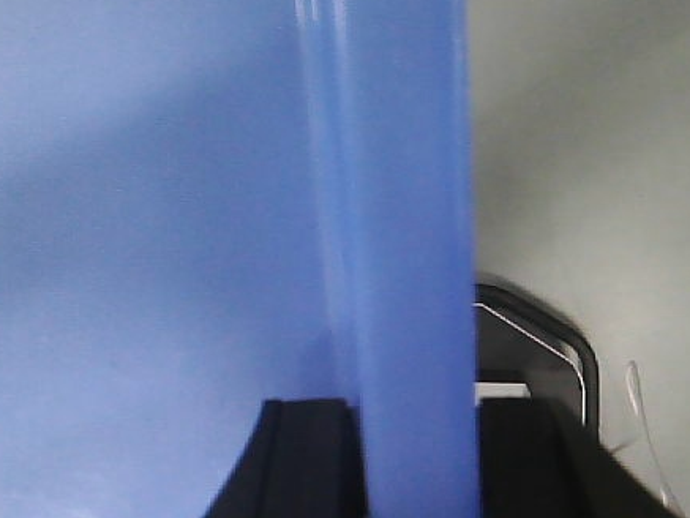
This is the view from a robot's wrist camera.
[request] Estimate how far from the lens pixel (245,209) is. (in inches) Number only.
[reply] 5.5
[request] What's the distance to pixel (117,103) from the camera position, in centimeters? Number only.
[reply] 13.0
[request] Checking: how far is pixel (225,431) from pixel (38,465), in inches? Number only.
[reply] 1.4
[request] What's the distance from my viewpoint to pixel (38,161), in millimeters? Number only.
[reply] 134
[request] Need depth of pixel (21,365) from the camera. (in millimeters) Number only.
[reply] 146
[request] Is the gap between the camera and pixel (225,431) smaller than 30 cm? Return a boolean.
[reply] true
